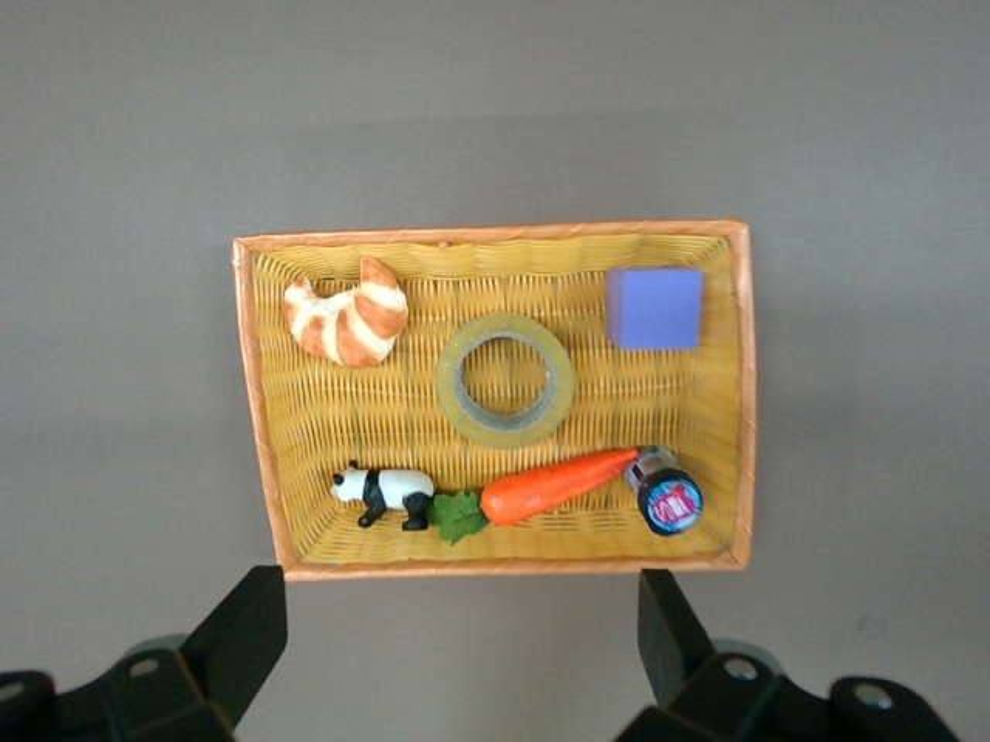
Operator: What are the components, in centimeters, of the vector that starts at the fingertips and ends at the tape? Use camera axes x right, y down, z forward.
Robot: [2.7, -2.1, 32.3]
